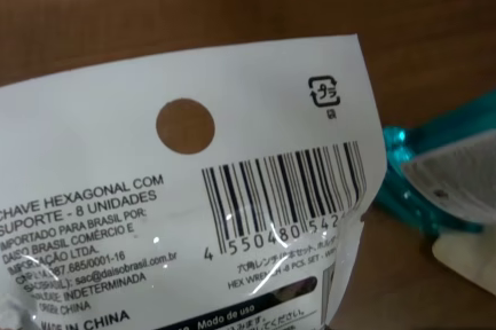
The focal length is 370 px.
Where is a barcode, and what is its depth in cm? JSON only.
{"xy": [277, 190], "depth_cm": 6.6}
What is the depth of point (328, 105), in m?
0.070
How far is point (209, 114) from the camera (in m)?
0.065
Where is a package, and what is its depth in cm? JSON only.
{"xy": [160, 179], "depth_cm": 6.2}
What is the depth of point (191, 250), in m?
0.062
